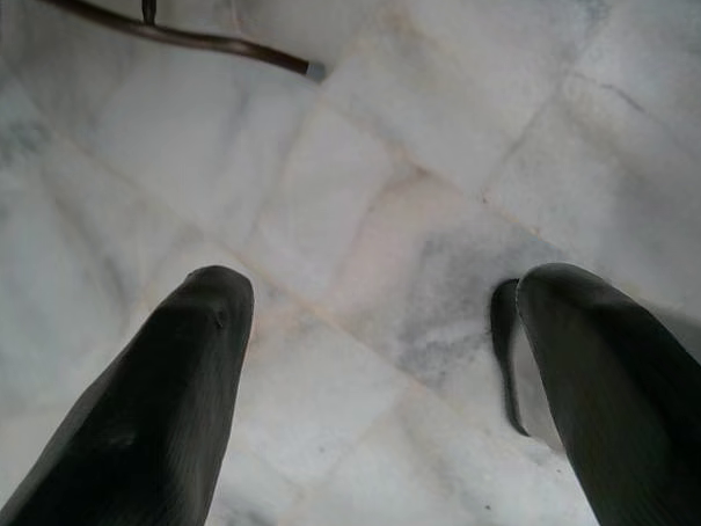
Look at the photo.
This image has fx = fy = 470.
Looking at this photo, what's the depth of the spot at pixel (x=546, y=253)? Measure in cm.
59 centimetres
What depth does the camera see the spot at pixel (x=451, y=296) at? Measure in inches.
24 inches
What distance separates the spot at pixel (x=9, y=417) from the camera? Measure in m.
0.85 metres
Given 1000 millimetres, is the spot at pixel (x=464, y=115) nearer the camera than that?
Yes
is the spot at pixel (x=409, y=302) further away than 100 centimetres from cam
No
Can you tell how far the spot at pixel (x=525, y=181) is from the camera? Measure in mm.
596 millimetres
